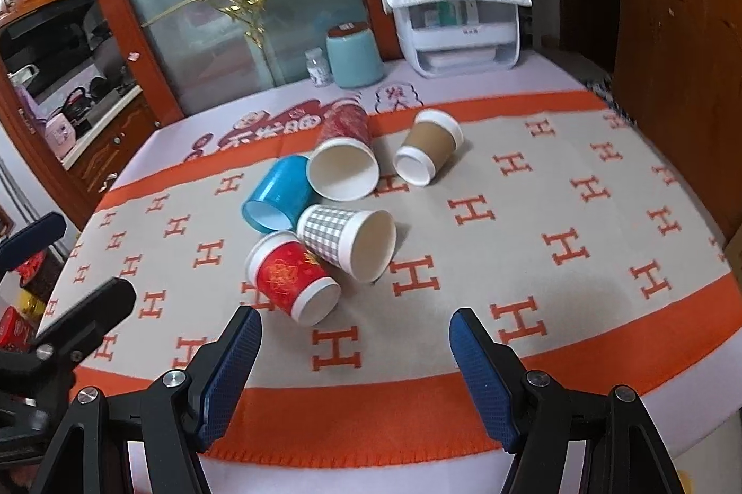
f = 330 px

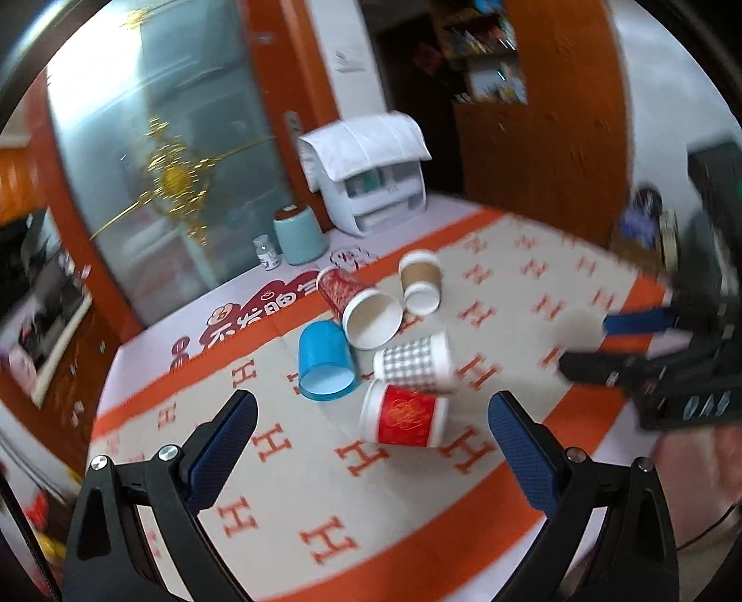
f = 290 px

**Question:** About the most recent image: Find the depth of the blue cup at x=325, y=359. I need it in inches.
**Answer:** 13.8

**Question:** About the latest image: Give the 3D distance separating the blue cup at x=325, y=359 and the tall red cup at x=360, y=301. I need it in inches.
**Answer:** 3.7

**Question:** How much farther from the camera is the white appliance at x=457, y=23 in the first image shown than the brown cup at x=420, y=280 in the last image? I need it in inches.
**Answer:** 4.9

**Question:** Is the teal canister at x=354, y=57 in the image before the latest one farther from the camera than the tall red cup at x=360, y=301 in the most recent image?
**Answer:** yes

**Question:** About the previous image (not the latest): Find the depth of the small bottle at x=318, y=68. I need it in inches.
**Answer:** 28.3

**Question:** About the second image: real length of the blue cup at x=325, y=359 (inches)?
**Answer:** 4.5

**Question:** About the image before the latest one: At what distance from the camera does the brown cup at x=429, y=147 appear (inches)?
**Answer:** 15.6

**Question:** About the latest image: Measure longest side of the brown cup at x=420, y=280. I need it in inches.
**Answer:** 4.5

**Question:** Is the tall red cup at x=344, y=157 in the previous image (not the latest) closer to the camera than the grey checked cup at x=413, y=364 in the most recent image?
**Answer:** no

